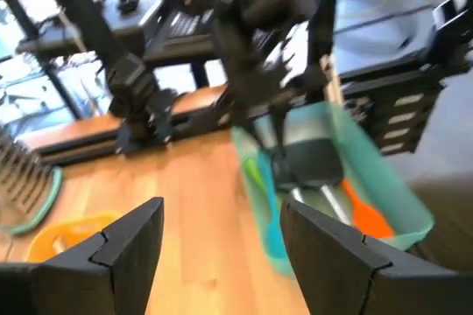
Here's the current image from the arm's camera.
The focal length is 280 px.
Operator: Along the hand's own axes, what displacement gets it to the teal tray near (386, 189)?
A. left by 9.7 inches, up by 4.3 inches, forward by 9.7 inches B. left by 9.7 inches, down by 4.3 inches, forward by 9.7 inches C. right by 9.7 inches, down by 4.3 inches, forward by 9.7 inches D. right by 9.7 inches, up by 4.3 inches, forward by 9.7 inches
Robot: C. right by 9.7 inches, down by 4.3 inches, forward by 9.7 inches
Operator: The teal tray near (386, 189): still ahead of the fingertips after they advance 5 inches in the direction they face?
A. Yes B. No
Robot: A. Yes
